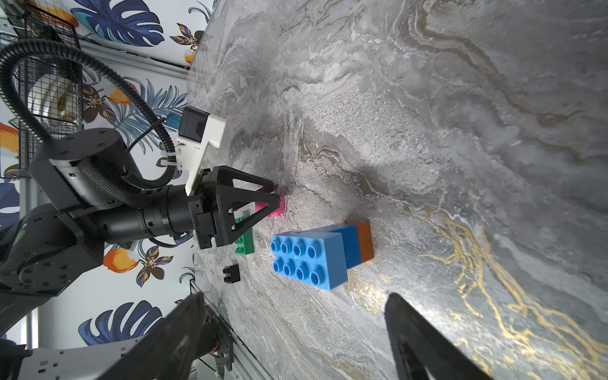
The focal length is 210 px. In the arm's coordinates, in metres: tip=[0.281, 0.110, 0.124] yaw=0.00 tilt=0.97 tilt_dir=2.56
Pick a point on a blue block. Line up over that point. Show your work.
Blue block: at (309, 254)
Going straight down, the gripper lands at: (412, 255)
Offset right in the picture ≈ -0.034 m
Offset up in the picture ≈ 0.008 m
Picture right, in the arm's axes = (cos(yaw), sin(yaw)) = (cos(0.00), sin(0.00)) = (1.000, 0.000)
Picture up, in the arm's axes = (-sin(yaw), cos(yaw)) = (0.000, 1.000)
Move = offset right × picture right + offset up × picture up = -0.034 × (1.000, 0.000) + 0.008 × (0.000, 1.000) = (-0.034, 0.008) m
Target = tip + move = (0.281, 0.110) + (-0.034, 0.008) = (0.247, 0.118) m
Length of the move = √((-0.034)² + 0.008²) = 0.035 m
Lined up before the move (within 0.02 m)? 0.035 ≥ 0.02, so no
